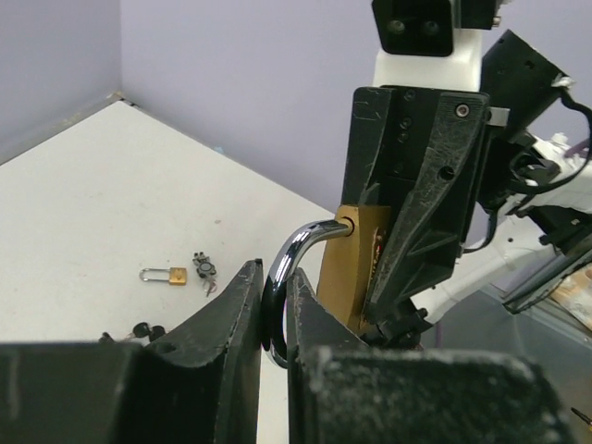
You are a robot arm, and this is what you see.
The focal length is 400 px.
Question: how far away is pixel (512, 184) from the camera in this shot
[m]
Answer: Around 0.307 m.

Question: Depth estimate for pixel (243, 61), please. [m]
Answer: Around 0.811 m.

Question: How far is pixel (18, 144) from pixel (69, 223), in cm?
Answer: Around 22.9 cm.

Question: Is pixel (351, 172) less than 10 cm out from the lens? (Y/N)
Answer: N.

